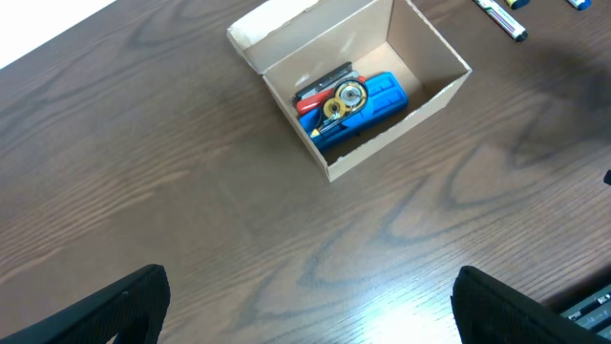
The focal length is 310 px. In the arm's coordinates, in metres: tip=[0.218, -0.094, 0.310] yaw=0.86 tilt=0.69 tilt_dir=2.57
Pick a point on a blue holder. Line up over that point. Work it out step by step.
Blue holder: pixel (387, 101)
Where the gripper would land: (334, 252)
Error right in the picture ≈ 0.072 m
Error up in the picture ≈ 0.198 m
Picture right, in the arm's axes = (cos(yaw), sin(yaw)) = (cos(0.86), sin(0.86)) = (0.652, 0.758)
Picture up, in the arm's axes = (-sin(yaw), cos(yaw)) = (-0.758, 0.652)
Move = error right × picture right + error up × picture up = 0.072 × (0.652, 0.758) + 0.198 × (-0.758, 0.652) = (-0.103, 0.184) m
Target = tip + move = (0.218, -0.094) + (-0.103, 0.184) = (0.115, 0.090) m
Length of the move = √((-0.103)² + 0.184²) = 0.211 m
Lined up to begin with (within 0.02 m)? 0.211 ≥ 0.02, so no
